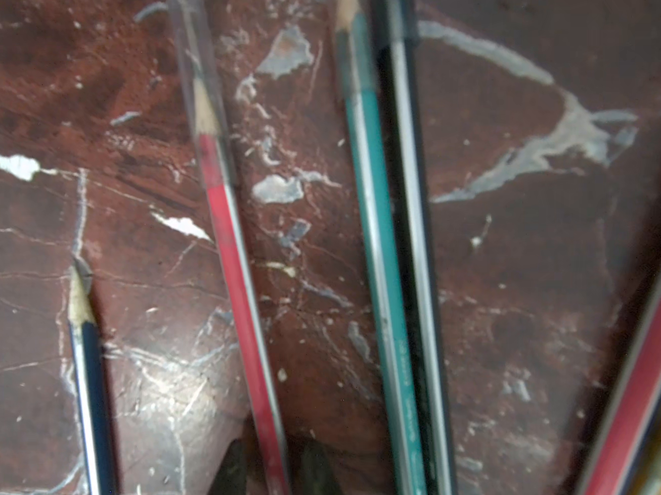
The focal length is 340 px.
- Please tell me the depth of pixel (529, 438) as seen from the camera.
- 3.9 inches
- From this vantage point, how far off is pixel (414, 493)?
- 3.6 inches
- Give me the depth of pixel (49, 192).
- 3.3 inches
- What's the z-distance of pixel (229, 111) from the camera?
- 3.5 inches
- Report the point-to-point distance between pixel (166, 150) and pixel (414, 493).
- 4.2 inches
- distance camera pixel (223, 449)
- 3.7 inches
